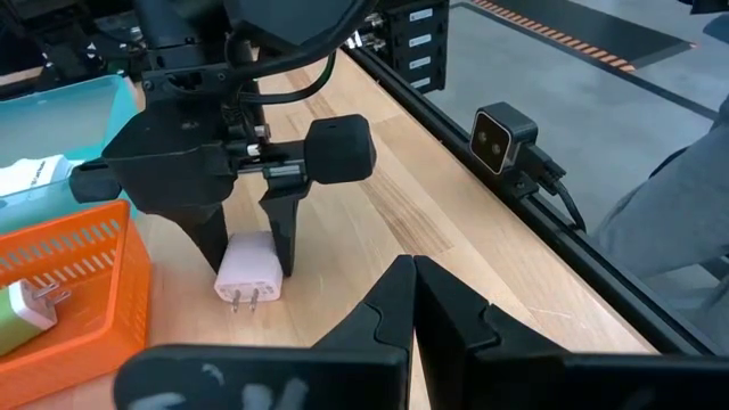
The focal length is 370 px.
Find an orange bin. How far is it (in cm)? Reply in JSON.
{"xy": [79, 262], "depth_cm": 27.8}
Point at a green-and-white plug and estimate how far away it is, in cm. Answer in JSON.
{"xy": [23, 308], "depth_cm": 23.9}
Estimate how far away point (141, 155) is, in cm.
17.0
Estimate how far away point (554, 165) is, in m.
0.268
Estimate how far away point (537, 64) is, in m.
2.062
